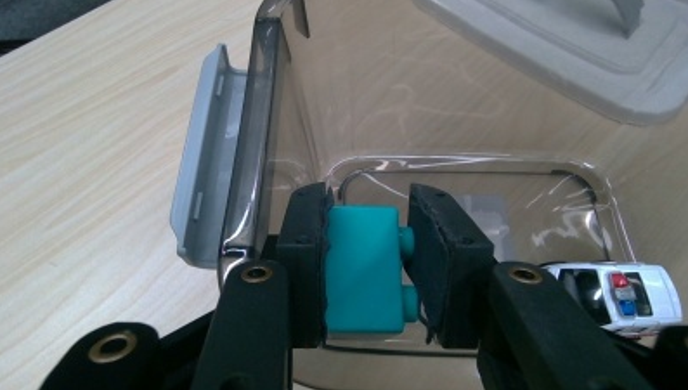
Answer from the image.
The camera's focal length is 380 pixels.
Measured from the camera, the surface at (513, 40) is 0.320 m away.
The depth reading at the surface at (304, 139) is 0.196 m.
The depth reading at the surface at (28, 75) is 0.303 m.
